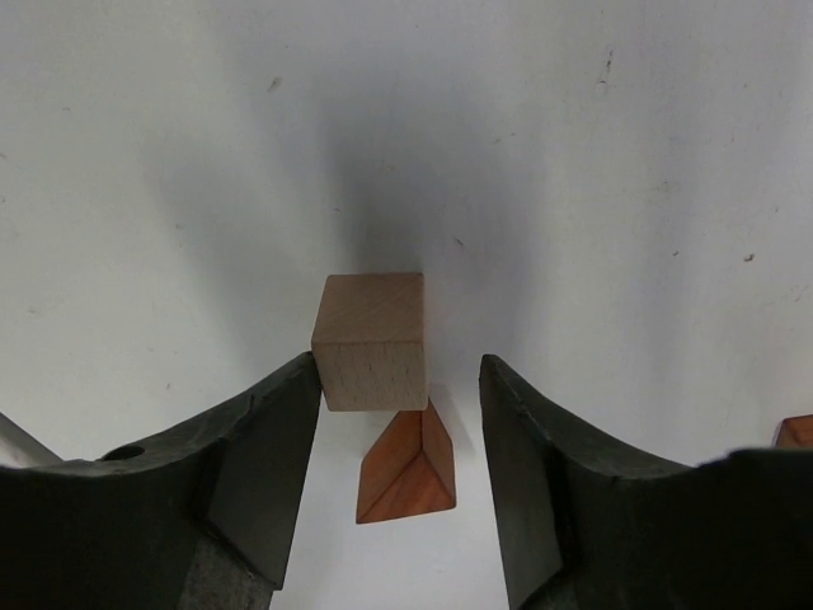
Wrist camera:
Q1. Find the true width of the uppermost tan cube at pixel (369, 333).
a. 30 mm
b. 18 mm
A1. a

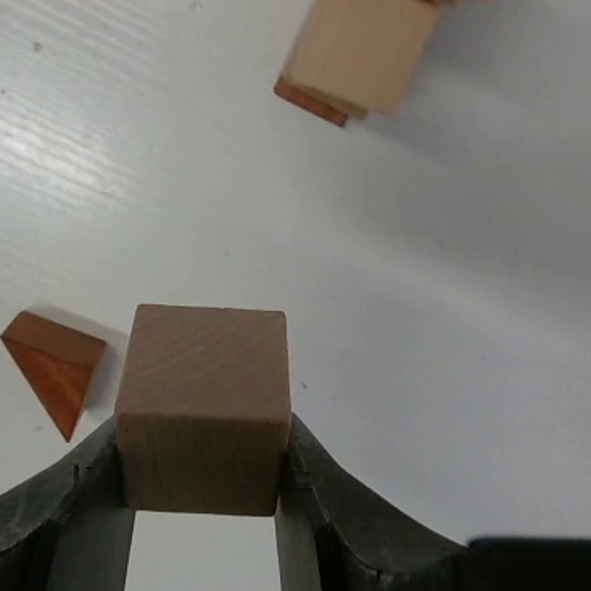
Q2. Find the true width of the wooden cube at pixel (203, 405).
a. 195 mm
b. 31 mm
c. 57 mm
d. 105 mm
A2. b

